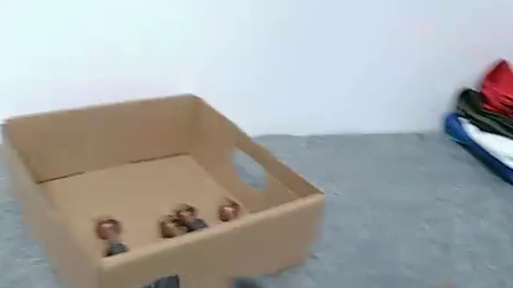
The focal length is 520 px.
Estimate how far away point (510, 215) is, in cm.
55.8
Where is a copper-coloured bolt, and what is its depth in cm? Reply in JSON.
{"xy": [108, 228], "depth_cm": 39.9}
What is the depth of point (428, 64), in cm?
63.7
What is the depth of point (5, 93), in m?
0.48
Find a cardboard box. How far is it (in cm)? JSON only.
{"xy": [126, 162], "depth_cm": 50.0}
